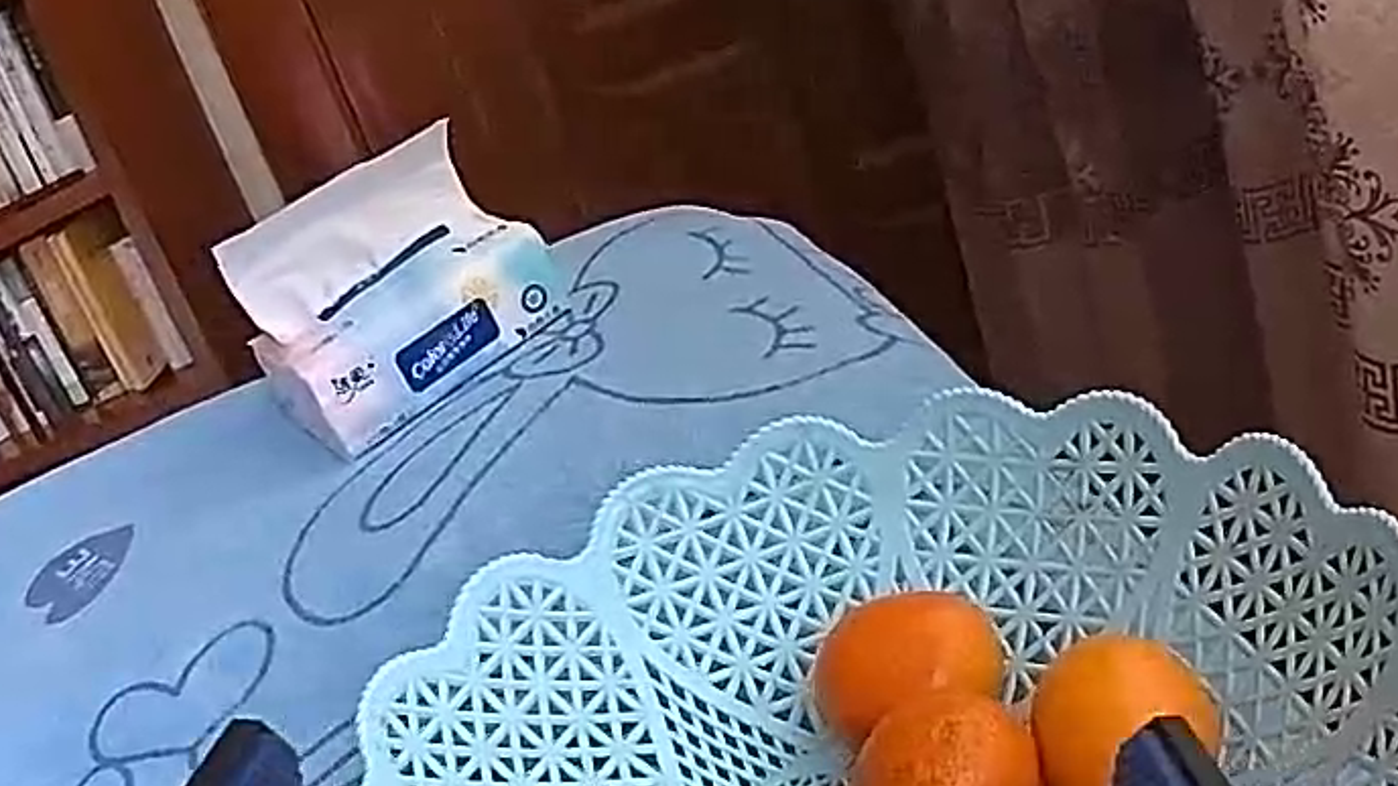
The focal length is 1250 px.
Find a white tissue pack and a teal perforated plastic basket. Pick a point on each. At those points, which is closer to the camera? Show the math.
White tissue pack: pixel (376, 285), depth ≈ 54.5 cm
Teal perforated plastic basket: pixel (624, 679), depth ≈ 29.3 cm
Compare the depths: 29.3 < 54.5
Closer: teal perforated plastic basket
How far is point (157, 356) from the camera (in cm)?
137.9
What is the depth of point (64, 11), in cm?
118.3
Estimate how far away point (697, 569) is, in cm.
30.7
